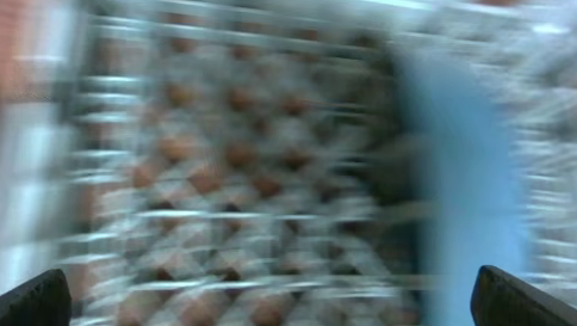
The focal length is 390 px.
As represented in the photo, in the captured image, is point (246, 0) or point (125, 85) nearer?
point (125, 85)

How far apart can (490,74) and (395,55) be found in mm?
100

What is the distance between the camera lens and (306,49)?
372 millimetres

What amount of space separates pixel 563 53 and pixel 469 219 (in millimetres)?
200

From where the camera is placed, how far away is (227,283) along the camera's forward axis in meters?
0.311

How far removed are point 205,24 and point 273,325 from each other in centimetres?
27.6

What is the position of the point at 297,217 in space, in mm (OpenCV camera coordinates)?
(8, 48, 337)

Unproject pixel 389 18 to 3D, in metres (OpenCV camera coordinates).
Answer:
(0.093, -0.133, 0.359)

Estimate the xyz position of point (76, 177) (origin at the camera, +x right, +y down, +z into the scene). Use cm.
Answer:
(-15.4, 1.0, 27.5)

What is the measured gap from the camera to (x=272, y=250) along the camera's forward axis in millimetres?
325

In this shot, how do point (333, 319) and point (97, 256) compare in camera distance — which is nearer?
point (97, 256)

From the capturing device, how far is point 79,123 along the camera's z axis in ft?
0.897

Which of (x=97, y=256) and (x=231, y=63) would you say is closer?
(x=97, y=256)

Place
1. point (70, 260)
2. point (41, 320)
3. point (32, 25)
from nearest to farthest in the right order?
point (41, 320) < point (70, 260) < point (32, 25)

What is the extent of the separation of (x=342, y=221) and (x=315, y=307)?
7.6cm

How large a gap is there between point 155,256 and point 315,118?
0.607 ft

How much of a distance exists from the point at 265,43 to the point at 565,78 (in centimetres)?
29.6

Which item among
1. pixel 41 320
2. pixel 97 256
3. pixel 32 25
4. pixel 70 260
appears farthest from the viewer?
pixel 32 25

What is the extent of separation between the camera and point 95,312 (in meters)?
0.284

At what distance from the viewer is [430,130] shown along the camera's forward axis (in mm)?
352

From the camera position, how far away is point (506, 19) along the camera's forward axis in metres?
0.371

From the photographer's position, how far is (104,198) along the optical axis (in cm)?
30.9

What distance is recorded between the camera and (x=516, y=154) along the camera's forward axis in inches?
14.28
